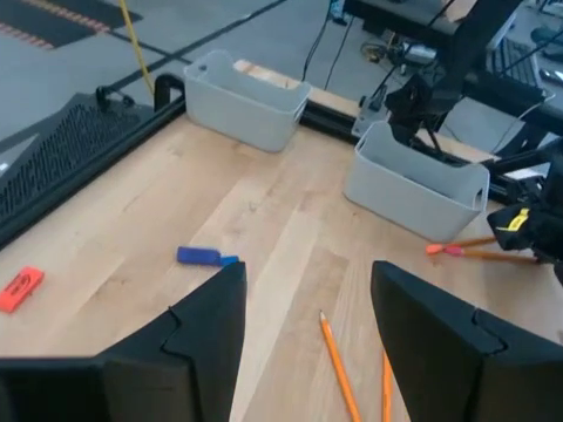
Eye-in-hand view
Q1. Kindly provide the distance between the point at column 246, row 227 and the point at column 384, row 67. (Unit: cm) Just the number.
A1. 338.3

Q2. Which is nearest the camera out of the point at column 384, row 67 and the point at column 508, row 361?
A2. point at column 508, row 361

Q3. Give me the direct distance from the point at column 52, row 74 to the point at column 8, row 283. (Unit: cm) Just the number.
A3. 228.3

Q4. What depth does the camera see the point at column 155, row 270 at in cm? Just the number.
A4. 41.9

